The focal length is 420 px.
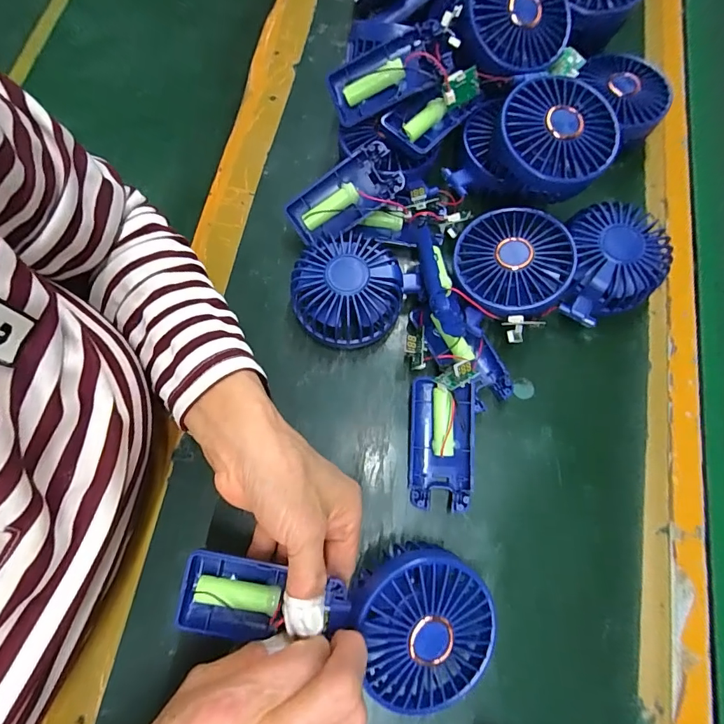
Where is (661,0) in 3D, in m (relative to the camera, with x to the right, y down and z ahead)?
(0.355, -0.428, 0.496)

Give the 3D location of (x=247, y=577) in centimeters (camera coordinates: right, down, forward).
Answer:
(-6.8, 12.9, 25.1)

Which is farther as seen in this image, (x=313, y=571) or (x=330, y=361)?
(x=330, y=361)

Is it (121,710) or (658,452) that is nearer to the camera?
(121,710)

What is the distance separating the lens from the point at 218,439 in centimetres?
23.0

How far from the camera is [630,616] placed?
0.288 m

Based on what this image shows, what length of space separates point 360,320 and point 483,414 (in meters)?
0.119

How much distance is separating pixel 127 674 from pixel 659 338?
45.6 centimetres

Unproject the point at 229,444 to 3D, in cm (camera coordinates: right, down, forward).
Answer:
(-7.1, 4.4, 22.5)

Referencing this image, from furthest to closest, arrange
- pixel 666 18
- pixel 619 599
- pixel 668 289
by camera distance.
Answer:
1. pixel 666 18
2. pixel 668 289
3. pixel 619 599

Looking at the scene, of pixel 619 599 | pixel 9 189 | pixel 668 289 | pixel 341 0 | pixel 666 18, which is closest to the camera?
pixel 9 189

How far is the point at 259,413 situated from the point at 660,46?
2.244ft

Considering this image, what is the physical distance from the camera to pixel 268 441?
0.217m

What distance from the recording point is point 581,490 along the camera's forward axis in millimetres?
306

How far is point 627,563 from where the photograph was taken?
0.971ft

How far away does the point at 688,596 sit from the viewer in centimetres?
28.9

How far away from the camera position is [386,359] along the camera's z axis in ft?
1.100

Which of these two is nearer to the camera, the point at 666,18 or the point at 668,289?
the point at 668,289

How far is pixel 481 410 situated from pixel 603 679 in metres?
0.190

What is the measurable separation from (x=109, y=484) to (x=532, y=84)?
37.5cm

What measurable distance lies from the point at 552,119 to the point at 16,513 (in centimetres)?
38.5

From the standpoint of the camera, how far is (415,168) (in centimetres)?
33.9

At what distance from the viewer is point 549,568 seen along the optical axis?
297 mm
